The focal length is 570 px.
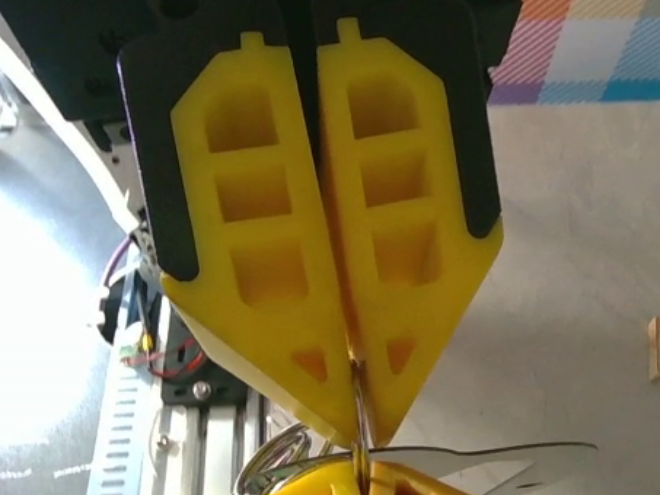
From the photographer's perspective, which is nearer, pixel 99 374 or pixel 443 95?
pixel 443 95

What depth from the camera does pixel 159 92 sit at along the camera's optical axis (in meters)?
0.088

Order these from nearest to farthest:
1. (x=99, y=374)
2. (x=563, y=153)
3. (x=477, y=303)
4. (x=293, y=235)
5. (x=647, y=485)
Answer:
(x=293, y=235) → (x=647, y=485) → (x=99, y=374) → (x=477, y=303) → (x=563, y=153)

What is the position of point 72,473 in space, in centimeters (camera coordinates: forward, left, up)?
(44.2, 20.1, -17.6)

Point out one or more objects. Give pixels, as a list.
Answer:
- keyring [273,462]
- key [509,453]

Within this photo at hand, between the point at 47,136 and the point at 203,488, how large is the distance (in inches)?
17.59

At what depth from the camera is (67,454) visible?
45.1 cm

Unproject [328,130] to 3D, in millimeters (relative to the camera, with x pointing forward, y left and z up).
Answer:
(89, 0, 18)

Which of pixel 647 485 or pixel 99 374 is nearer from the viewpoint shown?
pixel 647 485

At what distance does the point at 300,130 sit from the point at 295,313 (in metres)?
0.028

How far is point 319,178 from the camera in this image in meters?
0.098

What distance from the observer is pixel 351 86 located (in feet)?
0.297

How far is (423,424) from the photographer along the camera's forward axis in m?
0.458

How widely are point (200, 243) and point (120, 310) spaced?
482 mm

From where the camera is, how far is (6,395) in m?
0.482

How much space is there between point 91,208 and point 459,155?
0.575 meters

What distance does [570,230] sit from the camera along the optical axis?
1.878ft

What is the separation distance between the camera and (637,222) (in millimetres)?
578
